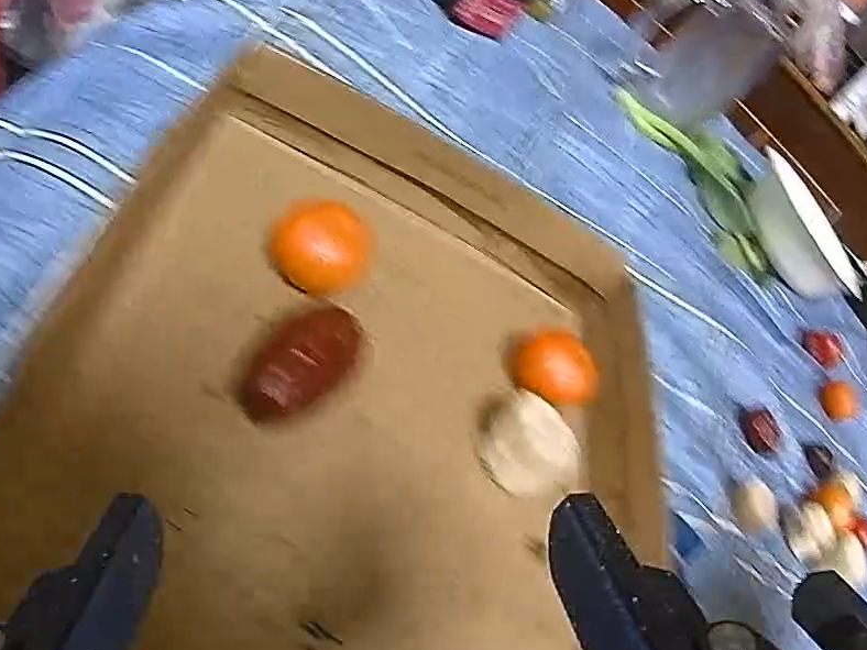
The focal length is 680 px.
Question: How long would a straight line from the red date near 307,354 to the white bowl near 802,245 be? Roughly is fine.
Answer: approx 470 millimetres

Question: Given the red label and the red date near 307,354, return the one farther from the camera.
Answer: The farther one is the red label.

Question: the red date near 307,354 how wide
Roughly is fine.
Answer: roughly 25 millimetres

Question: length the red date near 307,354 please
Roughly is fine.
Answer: 44 millimetres, roughly.

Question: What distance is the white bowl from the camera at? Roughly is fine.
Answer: Looks like 467 millimetres.

